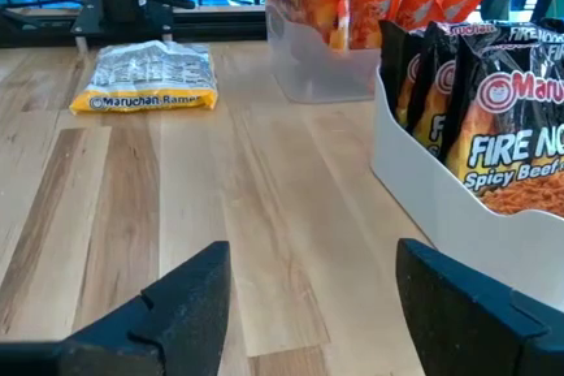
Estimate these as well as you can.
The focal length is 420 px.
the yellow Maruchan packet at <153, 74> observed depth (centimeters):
41
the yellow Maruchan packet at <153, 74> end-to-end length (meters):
0.12
